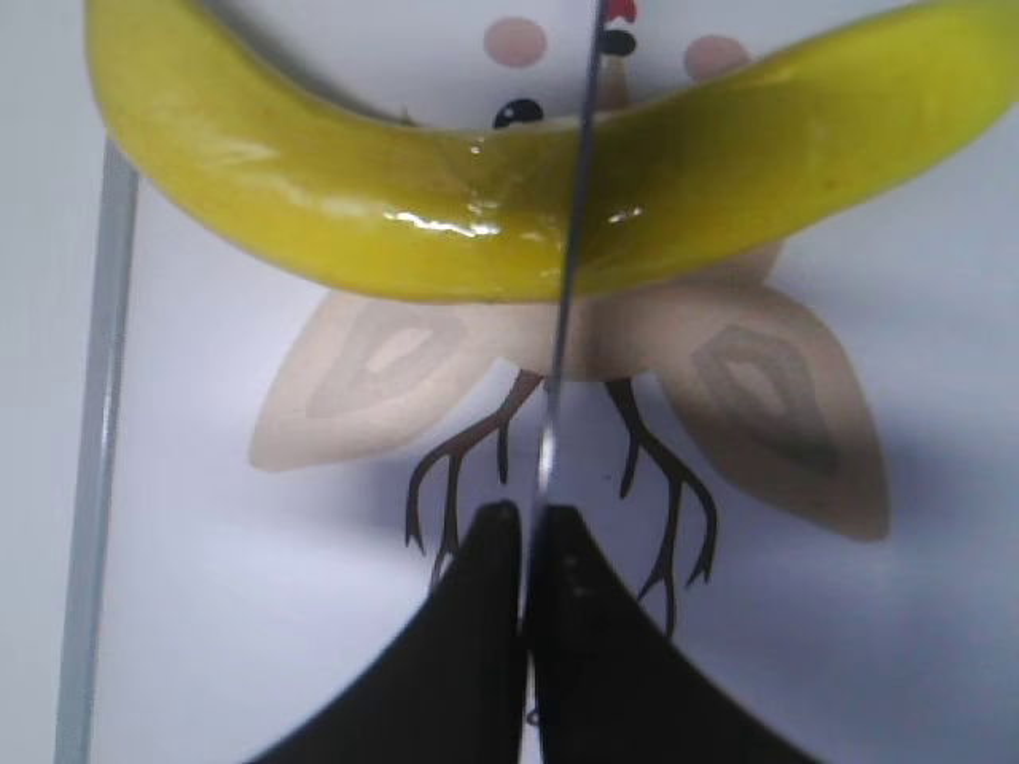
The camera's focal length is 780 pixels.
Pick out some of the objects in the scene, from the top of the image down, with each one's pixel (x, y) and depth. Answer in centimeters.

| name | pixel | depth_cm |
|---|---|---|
| yellow banana | [800, 136] | 13.9 |
| white cutting board | [851, 432] | 16.9 |

